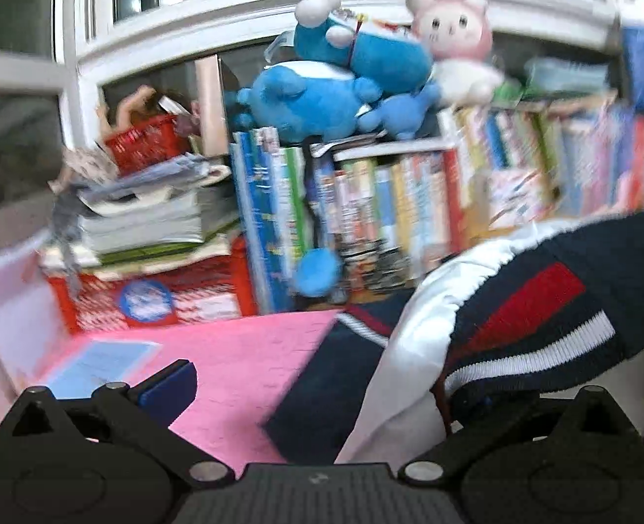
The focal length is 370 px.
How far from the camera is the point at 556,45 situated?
24.79 inches

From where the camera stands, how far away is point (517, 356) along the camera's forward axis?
0.275 feet

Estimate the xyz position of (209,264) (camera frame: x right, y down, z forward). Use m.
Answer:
(-0.169, 0.003, 0.537)

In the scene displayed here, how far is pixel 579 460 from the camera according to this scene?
0.049 metres

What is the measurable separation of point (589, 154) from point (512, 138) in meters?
0.170

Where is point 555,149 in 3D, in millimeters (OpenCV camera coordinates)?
(452, -222, 584)

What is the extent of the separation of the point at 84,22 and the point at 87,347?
0.705 meters

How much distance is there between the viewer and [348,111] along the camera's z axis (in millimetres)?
534

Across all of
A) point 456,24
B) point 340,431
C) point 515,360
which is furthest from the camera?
point 456,24

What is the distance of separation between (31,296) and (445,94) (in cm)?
78.5

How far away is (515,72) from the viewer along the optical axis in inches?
25.61

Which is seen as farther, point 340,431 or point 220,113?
point 220,113

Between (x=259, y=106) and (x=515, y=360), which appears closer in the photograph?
(x=515, y=360)

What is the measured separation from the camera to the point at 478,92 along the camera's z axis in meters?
0.559

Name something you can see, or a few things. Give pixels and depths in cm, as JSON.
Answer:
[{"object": "pale blue sheet", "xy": [93, 365], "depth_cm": 47.1}, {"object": "red basket", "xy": [147, 146], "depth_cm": 52.8}, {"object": "red crate", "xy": [147, 296], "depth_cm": 54.7}, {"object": "pink mat", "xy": [241, 365], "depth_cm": 44.8}]

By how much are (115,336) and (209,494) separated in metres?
0.598

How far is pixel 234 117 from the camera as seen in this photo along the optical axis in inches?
21.05

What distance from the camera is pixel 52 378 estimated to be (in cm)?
43.8
